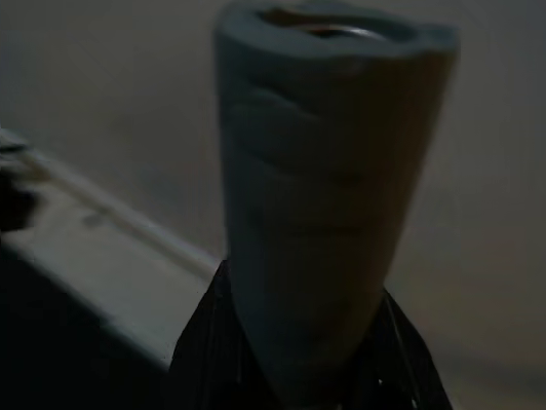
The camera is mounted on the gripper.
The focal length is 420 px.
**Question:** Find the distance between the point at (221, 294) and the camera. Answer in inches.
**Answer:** 2.9 in.

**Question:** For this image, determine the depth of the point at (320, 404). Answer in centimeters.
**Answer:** 7.3 cm.

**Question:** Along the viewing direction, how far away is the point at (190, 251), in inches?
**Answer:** 26.4 in.

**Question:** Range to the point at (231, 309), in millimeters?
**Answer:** 70 mm.

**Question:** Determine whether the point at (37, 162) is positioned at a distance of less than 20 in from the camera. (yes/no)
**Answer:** No.

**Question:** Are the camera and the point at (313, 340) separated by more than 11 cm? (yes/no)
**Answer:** No.

